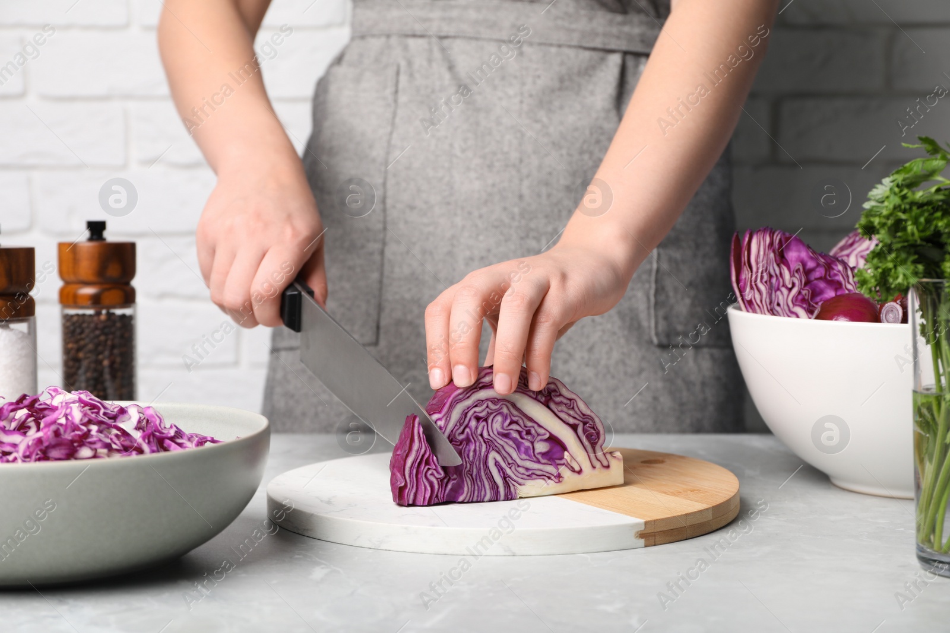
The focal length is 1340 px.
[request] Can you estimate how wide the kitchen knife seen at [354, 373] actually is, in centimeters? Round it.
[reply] 4
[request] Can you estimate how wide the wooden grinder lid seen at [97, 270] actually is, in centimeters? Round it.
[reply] 6
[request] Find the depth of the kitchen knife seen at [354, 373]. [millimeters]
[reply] 988
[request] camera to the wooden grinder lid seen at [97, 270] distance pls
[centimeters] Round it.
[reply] 109
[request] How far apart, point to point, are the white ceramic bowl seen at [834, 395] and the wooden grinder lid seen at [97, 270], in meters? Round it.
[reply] 0.59
